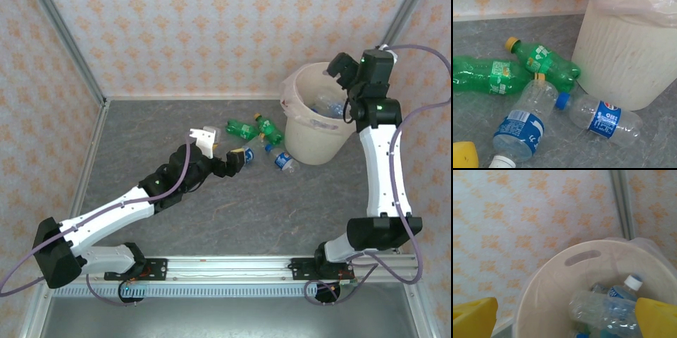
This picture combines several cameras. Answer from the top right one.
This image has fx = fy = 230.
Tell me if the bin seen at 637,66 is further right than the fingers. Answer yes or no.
Yes
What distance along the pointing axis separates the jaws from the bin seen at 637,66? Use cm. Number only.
28.9
